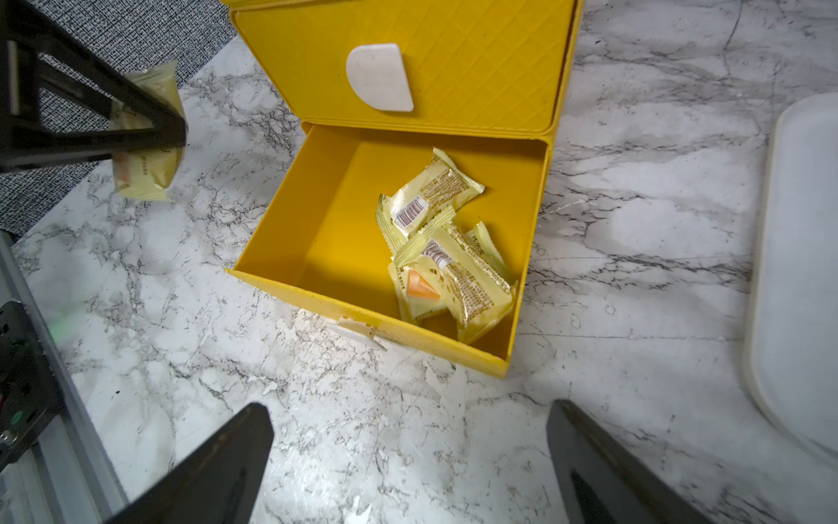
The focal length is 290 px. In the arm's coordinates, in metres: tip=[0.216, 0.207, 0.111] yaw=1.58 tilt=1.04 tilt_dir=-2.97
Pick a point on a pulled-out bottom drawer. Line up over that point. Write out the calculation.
Pulled-out bottom drawer: pixel (280, 217)
Where the gripper would land: (453, 434)
Error right in the image ≈ -0.119 m
Error up in the image ≈ 0.138 m
Image right, in the arm's axes = (cos(yaw), sin(yaw)) = (cos(1.58), sin(1.58)) = (-0.009, 1.000)
Image up, in the arm's axes = (-sin(yaw), cos(yaw)) = (-1.000, -0.009)
Move = error right * image right + error up * image up = -0.119 * (-0.009, 1.000) + 0.138 * (-1.000, -0.009) = (-0.137, -0.120) m
Goal = tip + move = (0.216, 0.207) + (-0.137, -0.120) = (0.079, 0.087) m
Distance to move = sqrt((-0.137)^2 + (-0.120)^2) = 0.182 m
Lined up to begin with (within 0.02 m)? 0.182 >= 0.02, so no
